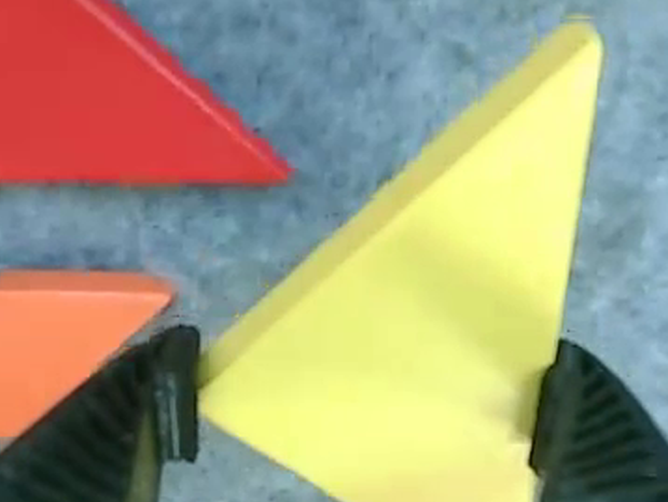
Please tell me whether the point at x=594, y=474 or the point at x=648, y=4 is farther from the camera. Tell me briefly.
My answer is the point at x=648, y=4.
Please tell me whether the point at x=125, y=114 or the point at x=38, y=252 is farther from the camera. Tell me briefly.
My answer is the point at x=38, y=252.
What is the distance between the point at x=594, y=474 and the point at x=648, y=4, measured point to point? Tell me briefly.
The distance is about 8.5 cm.
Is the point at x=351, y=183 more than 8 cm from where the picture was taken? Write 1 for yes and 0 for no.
1
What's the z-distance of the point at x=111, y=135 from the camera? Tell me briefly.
Depth: 14.1 cm.
